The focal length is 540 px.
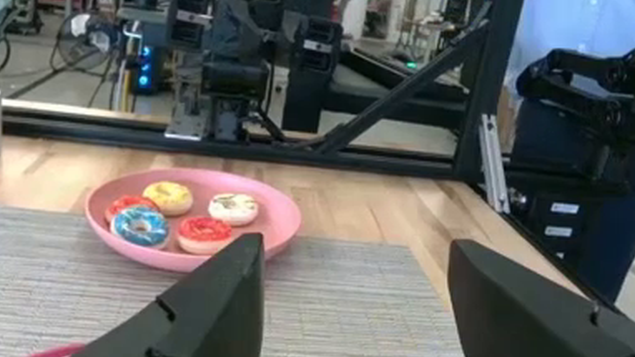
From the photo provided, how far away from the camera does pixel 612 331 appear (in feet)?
0.22

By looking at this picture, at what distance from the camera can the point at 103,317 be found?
0.40 meters

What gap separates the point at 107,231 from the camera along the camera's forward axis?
17.76 inches

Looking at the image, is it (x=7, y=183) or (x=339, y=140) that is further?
(x=339, y=140)

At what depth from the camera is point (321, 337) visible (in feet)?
1.38

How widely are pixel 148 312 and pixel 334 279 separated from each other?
43.4cm

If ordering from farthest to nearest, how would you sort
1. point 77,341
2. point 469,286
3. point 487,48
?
point 487,48
point 77,341
point 469,286

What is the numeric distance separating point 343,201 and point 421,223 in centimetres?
9.9

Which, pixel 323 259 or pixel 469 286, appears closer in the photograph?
pixel 469 286

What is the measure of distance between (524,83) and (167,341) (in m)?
0.91

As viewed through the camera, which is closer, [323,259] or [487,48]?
[323,259]

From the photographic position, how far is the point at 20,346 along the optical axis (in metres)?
0.36

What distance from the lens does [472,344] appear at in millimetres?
93

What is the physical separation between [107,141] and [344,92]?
382 millimetres

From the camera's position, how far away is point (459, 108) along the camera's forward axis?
81.1 cm

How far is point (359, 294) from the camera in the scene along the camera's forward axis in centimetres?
48.8

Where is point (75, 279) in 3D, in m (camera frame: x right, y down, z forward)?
(-0.197, 0.082, 0.436)

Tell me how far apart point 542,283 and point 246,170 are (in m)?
0.65

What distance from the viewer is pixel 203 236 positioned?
487 mm

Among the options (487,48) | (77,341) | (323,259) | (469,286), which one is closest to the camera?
(469,286)

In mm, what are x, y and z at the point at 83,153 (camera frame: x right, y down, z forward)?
(-298, -32, 683)

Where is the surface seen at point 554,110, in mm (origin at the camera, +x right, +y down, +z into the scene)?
(399, -115, 903)

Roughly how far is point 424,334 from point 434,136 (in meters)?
0.47
